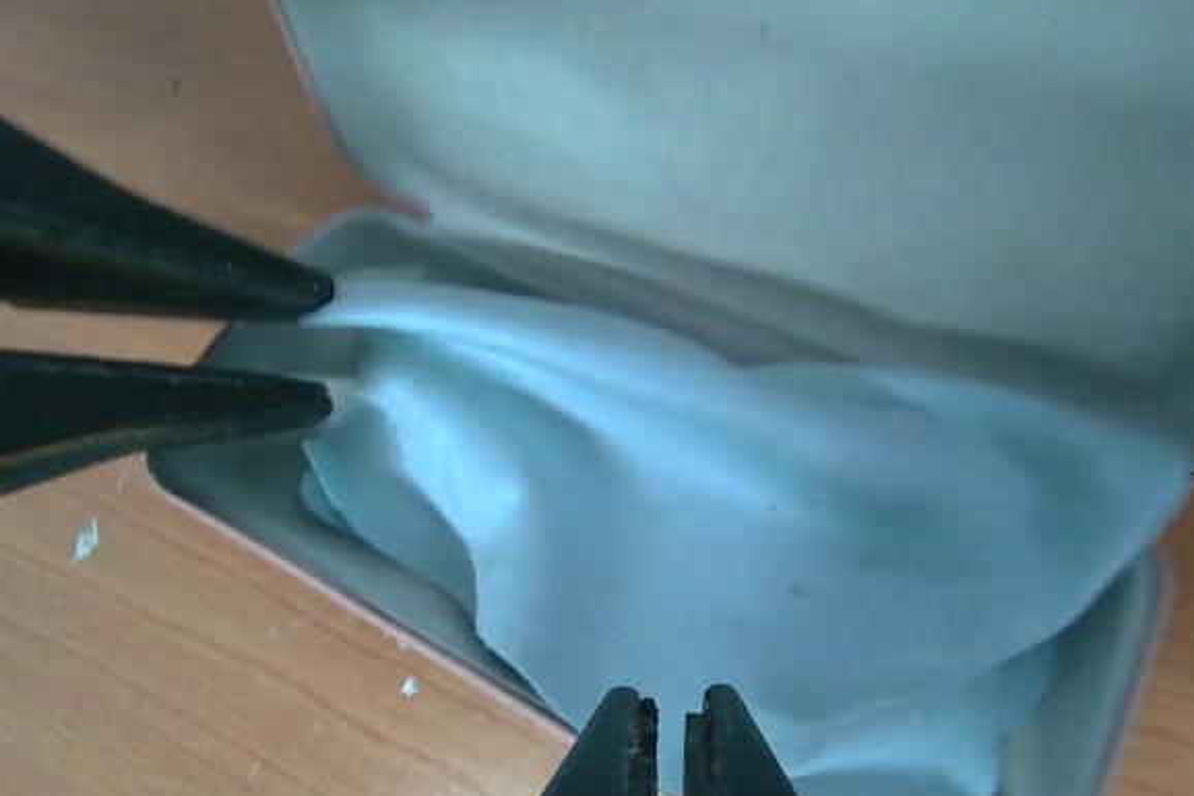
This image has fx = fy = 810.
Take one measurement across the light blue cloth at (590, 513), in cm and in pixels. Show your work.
Physical span ≈ 13.1 cm
Edges: (322, 430), (1050, 657)
Span in pixels = √((1050 − 322)² + (657 − 430)²) = 763 px
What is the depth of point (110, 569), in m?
0.199
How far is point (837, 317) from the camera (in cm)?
14.3
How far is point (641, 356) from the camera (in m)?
0.136
